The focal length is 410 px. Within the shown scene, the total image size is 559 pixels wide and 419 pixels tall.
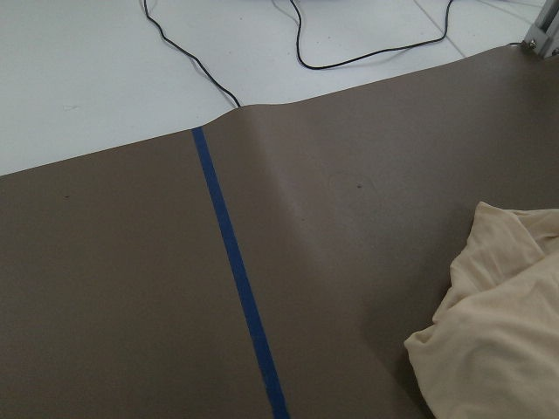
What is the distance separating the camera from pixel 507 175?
1.164ft

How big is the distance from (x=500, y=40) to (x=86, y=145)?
24.45 inches

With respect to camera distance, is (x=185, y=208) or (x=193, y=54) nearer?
(x=185, y=208)

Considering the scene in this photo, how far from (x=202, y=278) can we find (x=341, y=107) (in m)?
0.217

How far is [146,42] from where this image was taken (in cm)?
63.5

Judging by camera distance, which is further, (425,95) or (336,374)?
(425,95)

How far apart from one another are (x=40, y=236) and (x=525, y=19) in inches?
29.33

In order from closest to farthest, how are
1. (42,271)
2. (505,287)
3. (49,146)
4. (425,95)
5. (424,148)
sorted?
(505,287) < (42,271) < (424,148) < (425,95) < (49,146)

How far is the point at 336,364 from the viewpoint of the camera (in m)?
0.276

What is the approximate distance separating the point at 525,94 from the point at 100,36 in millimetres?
605

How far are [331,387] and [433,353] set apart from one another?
73 millimetres

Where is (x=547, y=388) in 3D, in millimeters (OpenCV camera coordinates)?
(174, 115, 262)

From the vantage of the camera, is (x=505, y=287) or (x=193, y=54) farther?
(x=193, y=54)

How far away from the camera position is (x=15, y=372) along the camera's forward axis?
0.279 m

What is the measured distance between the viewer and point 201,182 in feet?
1.182

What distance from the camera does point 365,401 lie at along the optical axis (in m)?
0.263

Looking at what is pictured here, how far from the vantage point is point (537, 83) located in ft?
1.357

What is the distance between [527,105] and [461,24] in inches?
12.51

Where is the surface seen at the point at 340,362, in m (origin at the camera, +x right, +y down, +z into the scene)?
(0.041, 0.103, 0.277)

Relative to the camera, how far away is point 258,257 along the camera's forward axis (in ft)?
1.050

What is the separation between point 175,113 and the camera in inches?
21.71

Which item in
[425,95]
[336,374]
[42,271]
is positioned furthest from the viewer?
[425,95]

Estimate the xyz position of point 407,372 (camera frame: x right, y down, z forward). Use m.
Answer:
(0.086, 0.108, 0.272)
